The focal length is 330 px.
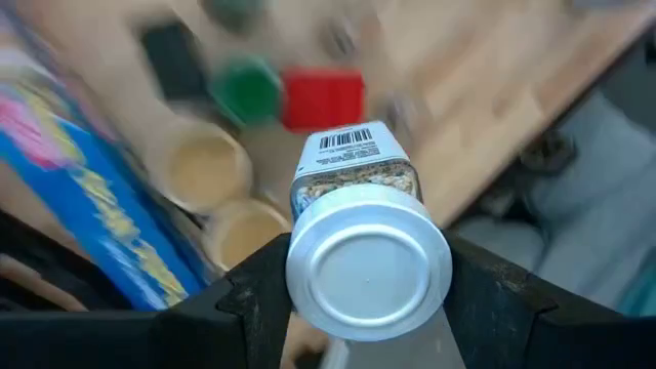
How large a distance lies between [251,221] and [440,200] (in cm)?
25.7

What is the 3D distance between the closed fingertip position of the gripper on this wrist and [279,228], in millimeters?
144

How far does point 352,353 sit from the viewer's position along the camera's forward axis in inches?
17.55

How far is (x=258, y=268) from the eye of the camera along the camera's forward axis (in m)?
0.077

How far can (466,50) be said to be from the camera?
0.358 metres

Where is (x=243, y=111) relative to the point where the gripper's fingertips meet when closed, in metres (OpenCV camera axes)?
(-0.067, -0.068, 0.106)

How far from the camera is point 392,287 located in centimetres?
8.8

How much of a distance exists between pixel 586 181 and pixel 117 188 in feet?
1.750

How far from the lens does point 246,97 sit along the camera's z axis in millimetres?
214

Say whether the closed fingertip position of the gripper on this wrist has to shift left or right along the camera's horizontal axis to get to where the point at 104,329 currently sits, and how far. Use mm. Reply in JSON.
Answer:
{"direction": "left", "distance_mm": 34}

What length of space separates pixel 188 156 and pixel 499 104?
34.8 cm

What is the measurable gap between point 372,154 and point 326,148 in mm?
23

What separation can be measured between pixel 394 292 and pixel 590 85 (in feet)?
1.574

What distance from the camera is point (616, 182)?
441mm

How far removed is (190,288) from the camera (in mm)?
297

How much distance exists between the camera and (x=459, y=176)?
0.406 meters

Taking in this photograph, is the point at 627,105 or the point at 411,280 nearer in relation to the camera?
the point at 411,280

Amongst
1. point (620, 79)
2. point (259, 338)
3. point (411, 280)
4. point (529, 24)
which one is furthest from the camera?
point (620, 79)

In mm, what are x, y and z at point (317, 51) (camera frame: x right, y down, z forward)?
(-13, -130, 319)

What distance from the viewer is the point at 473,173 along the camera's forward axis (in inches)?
16.12

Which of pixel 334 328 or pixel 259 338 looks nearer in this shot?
pixel 259 338

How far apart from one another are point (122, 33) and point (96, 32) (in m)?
0.019

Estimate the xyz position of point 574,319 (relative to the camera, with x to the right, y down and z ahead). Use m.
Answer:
(0.039, 0.021, 0.052)

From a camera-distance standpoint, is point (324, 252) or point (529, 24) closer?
point (324, 252)

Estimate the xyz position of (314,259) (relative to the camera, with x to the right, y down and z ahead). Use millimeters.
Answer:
(-4, 18, 84)

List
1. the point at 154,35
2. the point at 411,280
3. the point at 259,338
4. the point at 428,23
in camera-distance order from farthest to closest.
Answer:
the point at 428,23 > the point at 154,35 > the point at 411,280 > the point at 259,338

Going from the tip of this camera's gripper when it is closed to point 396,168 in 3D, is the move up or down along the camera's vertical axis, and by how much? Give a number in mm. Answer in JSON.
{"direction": "up", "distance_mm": 25}
